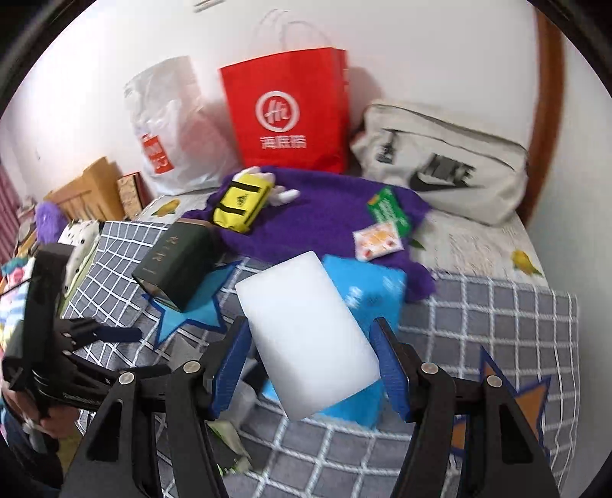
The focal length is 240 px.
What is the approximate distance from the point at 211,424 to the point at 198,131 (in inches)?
19.81

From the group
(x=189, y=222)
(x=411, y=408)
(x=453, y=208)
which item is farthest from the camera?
(x=453, y=208)

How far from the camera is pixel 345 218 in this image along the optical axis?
1.224 ft

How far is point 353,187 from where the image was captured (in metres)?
0.405

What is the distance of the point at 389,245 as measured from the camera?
28.6cm

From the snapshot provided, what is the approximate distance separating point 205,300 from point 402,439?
0.931ft

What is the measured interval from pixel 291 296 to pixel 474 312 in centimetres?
24.1

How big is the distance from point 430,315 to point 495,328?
0.094 metres

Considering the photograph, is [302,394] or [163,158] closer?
[302,394]

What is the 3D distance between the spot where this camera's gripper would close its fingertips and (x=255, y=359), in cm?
13.8

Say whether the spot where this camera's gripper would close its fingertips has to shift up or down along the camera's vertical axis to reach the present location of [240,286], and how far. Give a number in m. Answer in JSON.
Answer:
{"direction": "up", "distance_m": 0.022}

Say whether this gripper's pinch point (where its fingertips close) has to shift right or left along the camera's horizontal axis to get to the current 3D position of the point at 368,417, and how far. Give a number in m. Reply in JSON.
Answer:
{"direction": "right", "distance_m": 0.040}

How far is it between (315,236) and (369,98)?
13.79 inches

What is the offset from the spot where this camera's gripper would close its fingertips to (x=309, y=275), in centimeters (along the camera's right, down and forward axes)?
(-0.2, -2.9, -0.4)

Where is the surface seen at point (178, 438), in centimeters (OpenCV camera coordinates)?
(-3.5, 4.6, 4.1)

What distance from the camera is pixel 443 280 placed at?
0.266m

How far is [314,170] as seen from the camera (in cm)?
44.7

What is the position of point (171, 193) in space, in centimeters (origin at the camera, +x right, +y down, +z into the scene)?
(-36.1, -17.4, 51.3)

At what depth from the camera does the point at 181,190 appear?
490 millimetres

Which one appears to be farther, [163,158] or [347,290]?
[163,158]

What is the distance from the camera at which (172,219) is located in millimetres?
439

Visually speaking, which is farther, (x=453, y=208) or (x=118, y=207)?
(x=118, y=207)

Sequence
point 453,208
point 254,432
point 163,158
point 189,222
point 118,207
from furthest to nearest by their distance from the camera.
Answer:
point 118,207 → point 163,158 → point 453,208 → point 189,222 → point 254,432

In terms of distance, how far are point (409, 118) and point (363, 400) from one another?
0.414 metres

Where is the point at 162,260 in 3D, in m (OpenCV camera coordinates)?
(-0.194, -0.001, 0.264)

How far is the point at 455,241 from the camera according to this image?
12.78 inches

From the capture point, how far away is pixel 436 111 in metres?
0.313
